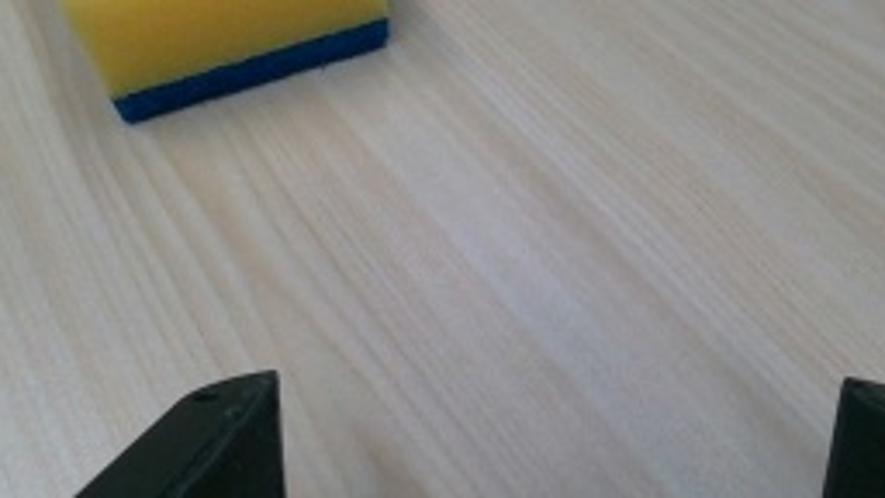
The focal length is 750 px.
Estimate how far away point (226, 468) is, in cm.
7.6
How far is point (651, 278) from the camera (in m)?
0.156
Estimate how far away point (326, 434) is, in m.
0.142
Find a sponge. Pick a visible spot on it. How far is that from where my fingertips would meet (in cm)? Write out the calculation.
Where the fingertips would meet: pixel (538, 403), depth ≈ 11.2 cm
Sponge: pixel (216, 15), depth ≈ 16.5 cm
Ahead = object depth − fingertip depth = 16.5 − 11.2 = 5.3 cm
Right of the fingertips ≈ -6.7 cm
Down from the fingertips ≈ -8.2 cm
Total distance = √(ahead² + right² + down²) = √(5.3² + (-6.7)² + (-8.2)²) = 11.8 cm
